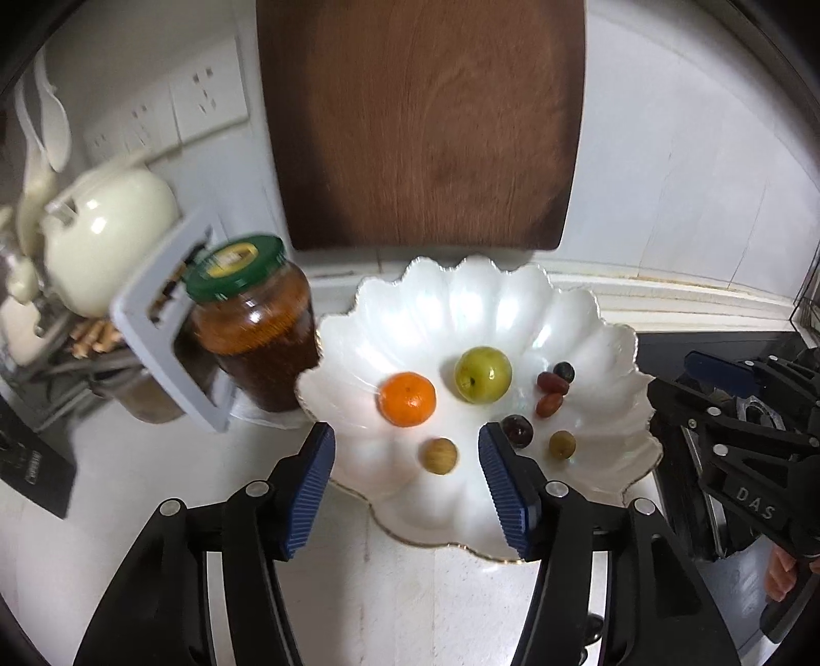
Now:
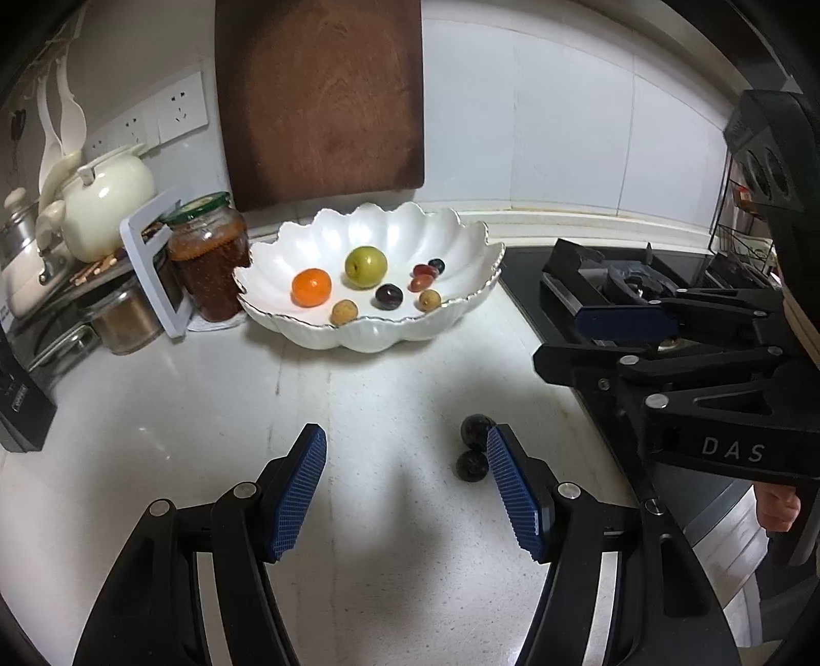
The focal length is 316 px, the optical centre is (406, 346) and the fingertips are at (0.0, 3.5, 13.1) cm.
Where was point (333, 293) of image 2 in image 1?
[437, 409]
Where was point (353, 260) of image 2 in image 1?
[471, 371]
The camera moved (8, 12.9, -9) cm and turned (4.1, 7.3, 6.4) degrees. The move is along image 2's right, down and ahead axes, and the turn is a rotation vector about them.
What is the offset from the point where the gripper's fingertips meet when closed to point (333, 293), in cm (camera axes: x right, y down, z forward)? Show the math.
Same point in image 1: (437, 409)
Lens distortion: small
Without the rotation = (437, 409) rotated by (-4.1, -7.3, -6.4) degrees = (405, 431)
Disparity in y = 431 − 293 = 138 px
Pixels from centre = 431 − 346 = 85 px
Depth = (focal length × move down − pixels from centre × move ahead) ÷ disparity = (316 × 12.9 − 85 × (-9)) ÷ 138 = (4076.4 − (-765)) ÷ 138 = 4841.4 ÷ 138 = 35.1 cm
Right of the camera ≈ -8.3 cm
Down from the camera ≈ -6.1 cm
From the fingertips = (right, down, depth) − fingertips = (-8.3, -6.1, 35.1) − (0.0, 3.5, 13.1) = (-8.3, -9.6, 22.0) cm
Would the fingertips close on that exact spot? no
